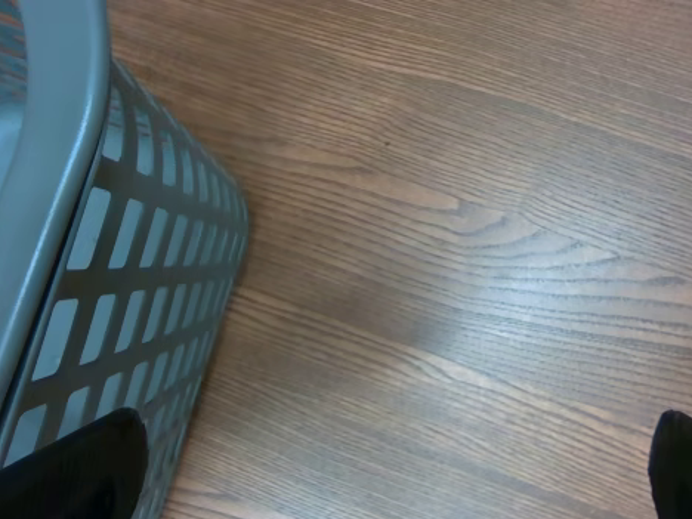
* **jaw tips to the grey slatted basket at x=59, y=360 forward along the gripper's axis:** 6.1 cm.
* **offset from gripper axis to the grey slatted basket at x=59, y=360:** 11.4 cm left, then 2.8 cm down.
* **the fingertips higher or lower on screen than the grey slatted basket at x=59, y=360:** Lower.
